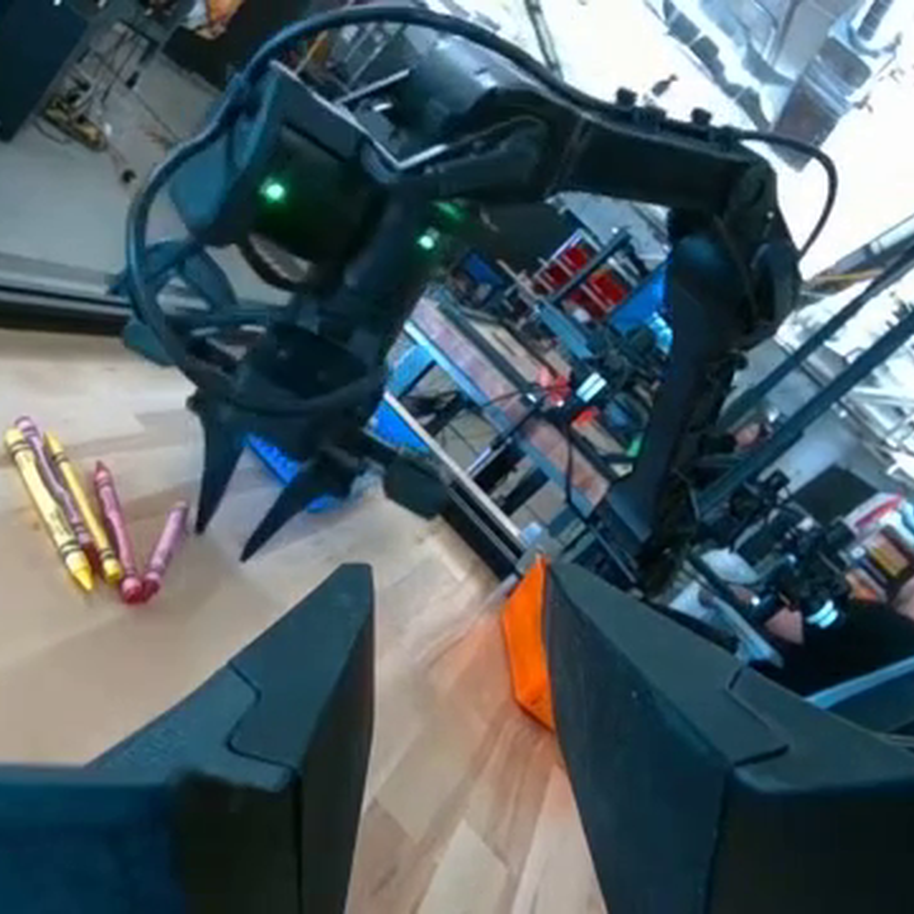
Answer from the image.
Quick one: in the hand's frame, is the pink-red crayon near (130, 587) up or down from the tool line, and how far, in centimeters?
12.1 centimeters down

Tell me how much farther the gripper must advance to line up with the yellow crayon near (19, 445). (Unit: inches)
roughly 10.5 inches

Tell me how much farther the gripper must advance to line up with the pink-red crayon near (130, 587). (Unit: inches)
roughly 9.0 inches

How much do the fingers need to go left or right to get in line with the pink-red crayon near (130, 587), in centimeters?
12.8 centimeters to the left

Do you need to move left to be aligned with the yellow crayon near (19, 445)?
yep

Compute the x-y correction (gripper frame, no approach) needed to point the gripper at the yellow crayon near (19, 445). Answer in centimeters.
18.6 centimeters to the left and 6.7 centimeters down

